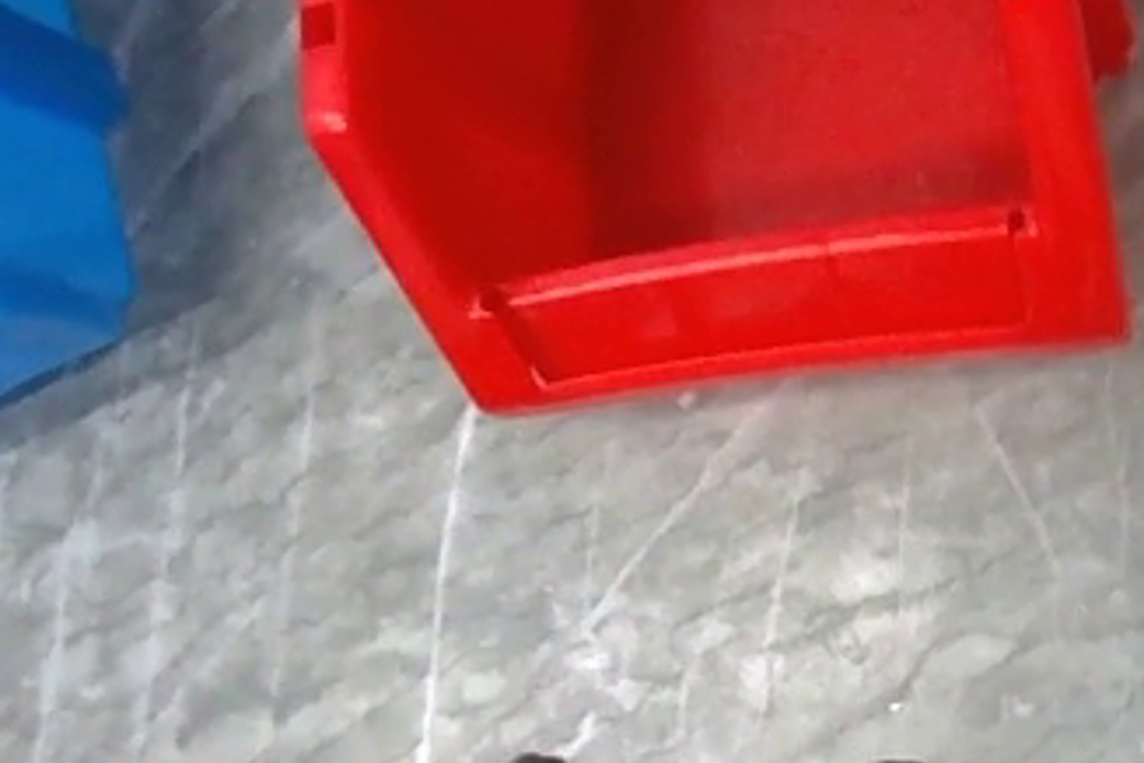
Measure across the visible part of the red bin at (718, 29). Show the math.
Actual span: about 12.2 cm
Edge pixels: (302, 84), (1093, 84)
Span in the image = 1093 - 302 = 791 px
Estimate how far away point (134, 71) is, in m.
0.351
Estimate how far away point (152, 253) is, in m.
0.349
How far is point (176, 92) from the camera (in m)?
0.347
